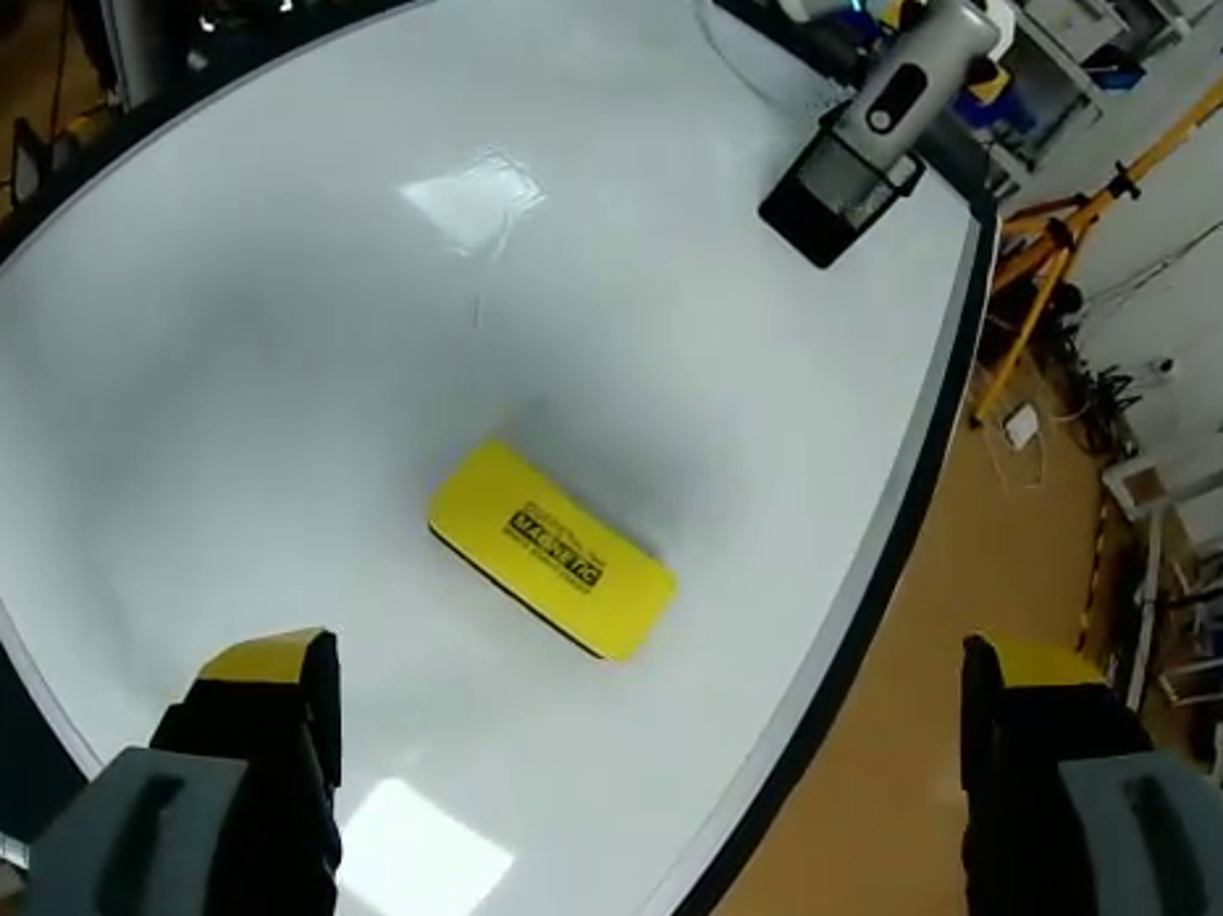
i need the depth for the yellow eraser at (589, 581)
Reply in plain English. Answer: The estimated depth of the yellow eraser at (589, 581) from the camera is 228 mm.
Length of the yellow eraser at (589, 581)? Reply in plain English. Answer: Taking its longest dimension, the yellow eraser at (589, 581) measures about 108 mm.
